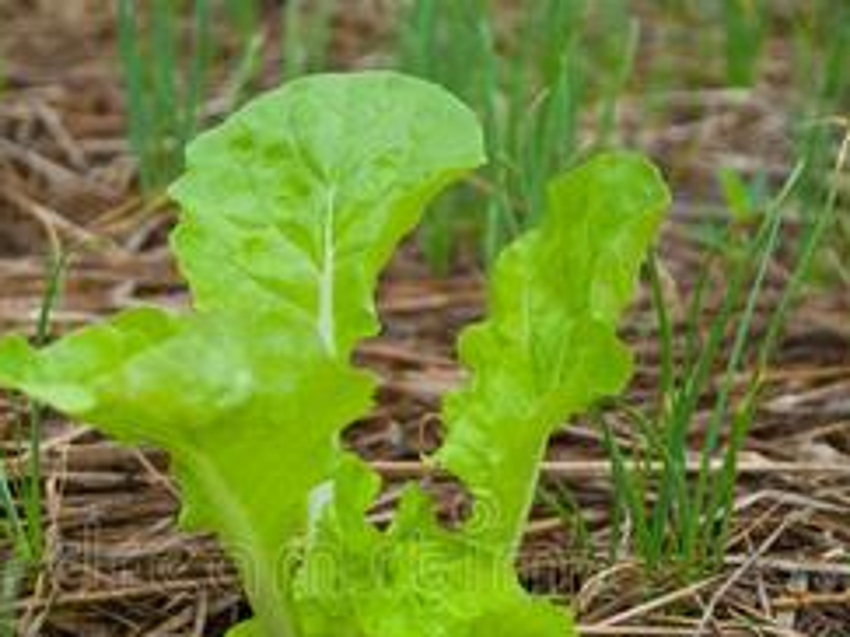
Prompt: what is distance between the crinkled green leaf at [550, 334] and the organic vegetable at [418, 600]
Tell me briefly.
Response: Roughly 7.0 centimetres.

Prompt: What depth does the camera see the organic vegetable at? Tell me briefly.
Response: The depth is 56.0 centimetres.

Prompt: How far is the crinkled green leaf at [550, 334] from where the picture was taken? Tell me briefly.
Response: It's roughly 58.5 centimetres from the lens.

